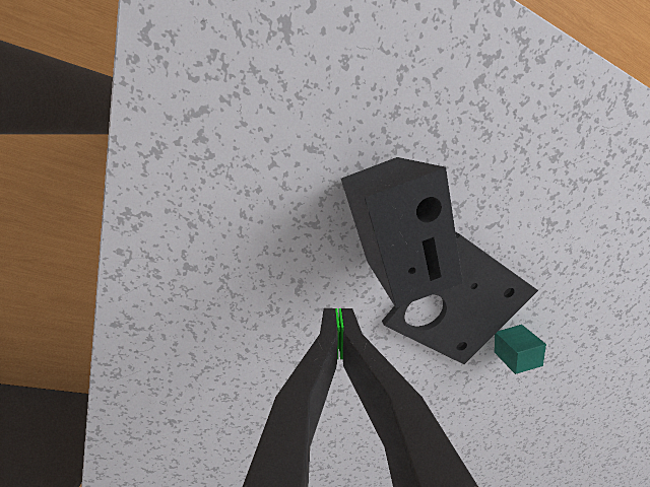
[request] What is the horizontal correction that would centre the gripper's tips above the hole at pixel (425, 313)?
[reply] Roughly 13.9 cm.
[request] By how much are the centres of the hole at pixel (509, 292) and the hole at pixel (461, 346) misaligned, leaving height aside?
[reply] Roughly 8.3 cm.
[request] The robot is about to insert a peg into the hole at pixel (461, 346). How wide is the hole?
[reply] Roughly 1.3 cm.
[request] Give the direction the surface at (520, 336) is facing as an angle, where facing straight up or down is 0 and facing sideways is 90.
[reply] Roughly 90 deg.
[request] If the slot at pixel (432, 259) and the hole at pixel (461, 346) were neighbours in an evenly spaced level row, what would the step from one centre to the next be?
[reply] Roughly 18.5 cm.
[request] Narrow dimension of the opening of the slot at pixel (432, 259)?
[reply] Roughly 0.8 cm.
